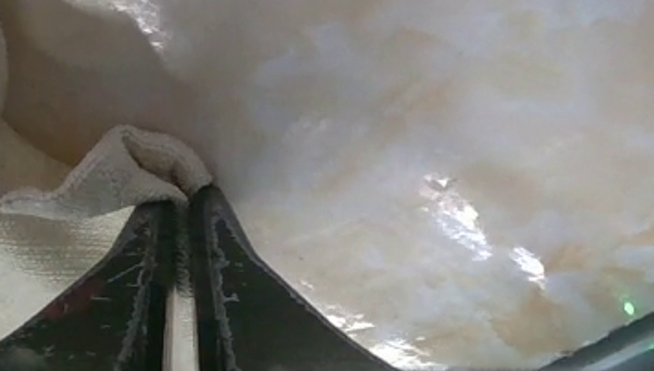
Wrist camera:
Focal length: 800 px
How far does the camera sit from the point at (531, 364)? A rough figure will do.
0.18 m.
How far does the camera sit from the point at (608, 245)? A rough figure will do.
0.16 m.
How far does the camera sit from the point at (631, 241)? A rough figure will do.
0.16 m.
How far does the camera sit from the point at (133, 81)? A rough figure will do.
0.13 m.
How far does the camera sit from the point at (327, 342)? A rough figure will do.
0.08 m.
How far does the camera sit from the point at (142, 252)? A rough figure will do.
0.10 m.
